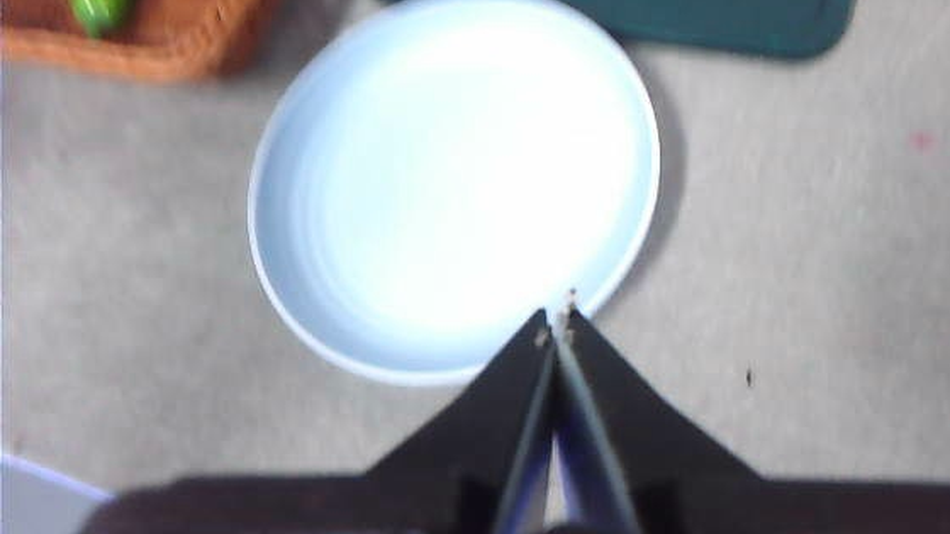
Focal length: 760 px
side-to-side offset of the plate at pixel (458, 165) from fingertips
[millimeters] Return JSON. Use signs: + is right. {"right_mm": -50}
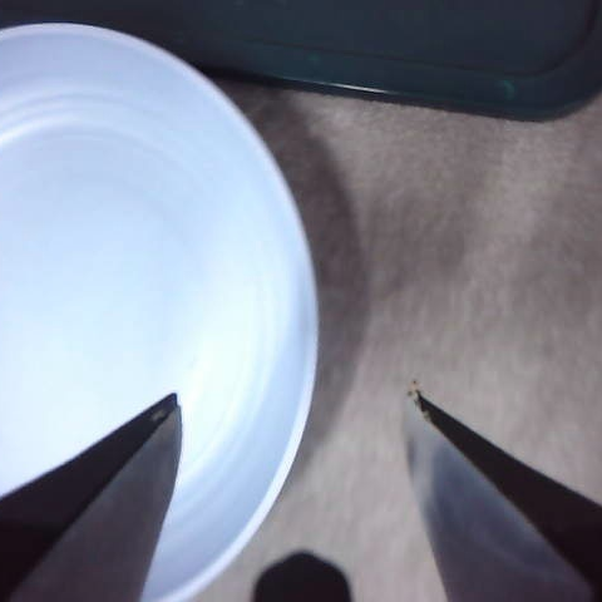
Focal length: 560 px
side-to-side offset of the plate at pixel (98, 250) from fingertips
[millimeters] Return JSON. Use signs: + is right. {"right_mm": -74}
